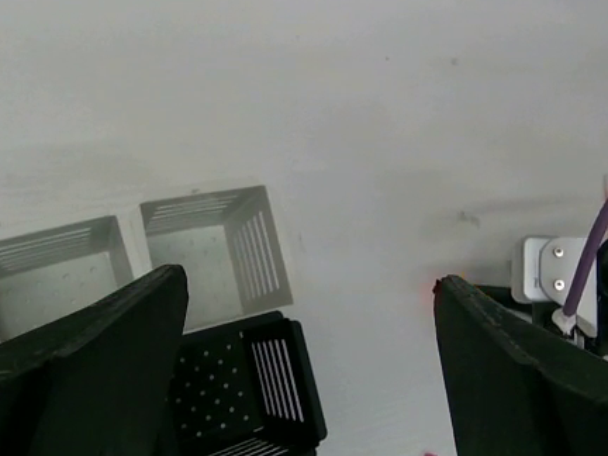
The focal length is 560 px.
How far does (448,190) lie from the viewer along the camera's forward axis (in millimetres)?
520

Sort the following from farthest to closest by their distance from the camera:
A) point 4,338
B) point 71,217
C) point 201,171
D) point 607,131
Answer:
1. point 607,131
2. point 201,171
3. point 4,338
4. point 71,217

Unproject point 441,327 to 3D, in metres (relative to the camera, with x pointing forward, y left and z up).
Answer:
(0.139, -0.035, -0.025)

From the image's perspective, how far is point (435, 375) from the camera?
0.468 m

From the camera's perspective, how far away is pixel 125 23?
1.440 feet

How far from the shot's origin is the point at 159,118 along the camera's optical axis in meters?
0.432

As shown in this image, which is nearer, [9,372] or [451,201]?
[9,372]

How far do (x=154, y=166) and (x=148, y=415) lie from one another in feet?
1.044

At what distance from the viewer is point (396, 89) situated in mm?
525

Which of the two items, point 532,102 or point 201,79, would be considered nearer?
point 201,79

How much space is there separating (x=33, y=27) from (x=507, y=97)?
44.9 cm

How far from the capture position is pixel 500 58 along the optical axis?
589 mm

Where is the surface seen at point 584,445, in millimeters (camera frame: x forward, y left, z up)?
(60, -31, -24)

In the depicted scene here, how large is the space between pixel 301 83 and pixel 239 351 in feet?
0.771

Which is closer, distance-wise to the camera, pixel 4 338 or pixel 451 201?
pixel 4 338

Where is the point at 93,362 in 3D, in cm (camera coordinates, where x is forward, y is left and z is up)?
(9.6, 3.6, -2.3)

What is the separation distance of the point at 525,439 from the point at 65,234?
281 mm

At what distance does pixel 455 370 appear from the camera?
122mm

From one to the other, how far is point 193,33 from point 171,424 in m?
0.315

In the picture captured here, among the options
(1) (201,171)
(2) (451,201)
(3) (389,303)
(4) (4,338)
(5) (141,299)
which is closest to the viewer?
(5) (141,299)

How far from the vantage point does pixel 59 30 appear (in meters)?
0.418

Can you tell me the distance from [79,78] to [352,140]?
0.744ft

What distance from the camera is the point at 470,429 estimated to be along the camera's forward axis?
0.357ft
